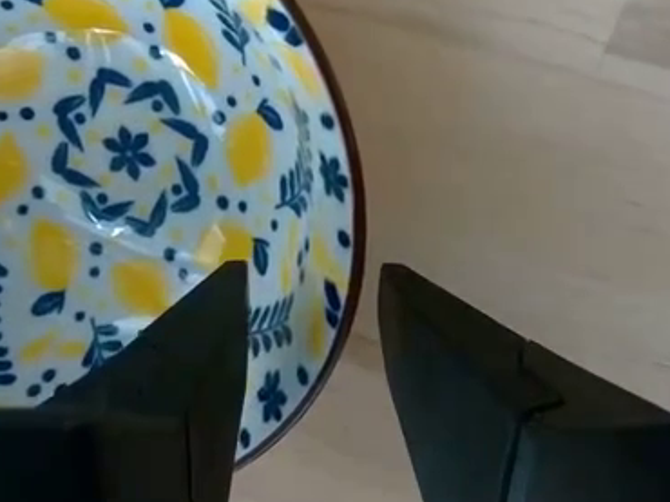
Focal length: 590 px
[request] Is the patterned bowl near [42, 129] within a radius of 0.2 meters around the gripper fingertips? (yes/no)
[reply] Yes
